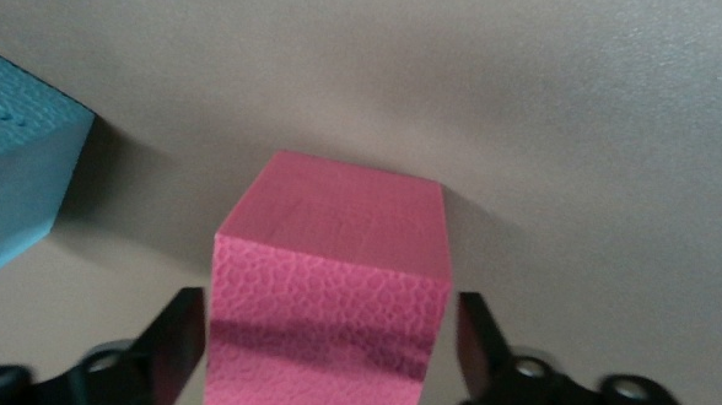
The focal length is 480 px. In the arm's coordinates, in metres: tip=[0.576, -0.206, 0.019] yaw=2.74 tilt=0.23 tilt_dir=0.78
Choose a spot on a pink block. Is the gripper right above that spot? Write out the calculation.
Pink block: at (330, 296)
Where the gripper would land: (331, 320)
Offset right in the image ~ 0.006 m
Offset up in the image ~ 0.034 m
Image right, in the arm's axes = (cos(yaw), sin(yaw)) = (cos(2.74), sin(2.74)) = (-0.920, 0.391)
Image up, in the arm's axes = (-sin(yaw), cos(yaw)) = (-0.391, -0.920)
Move = offset right * image right + offset up * image up = 0.006 * (-0.920, 0.391) + 0.034 * (-0.391, -0.920) = (-0.019, -0.029) m
New position = tip + move = (0.576, -0.206) + (-0.019, -0.029) = (0.557, -0.235) m
Distance to move = sqrt((-0.019)**2 + (-0.029)**2) = 0.035 m
Lined up (within 0.02 m)? 0.035 >= 0.02, so no
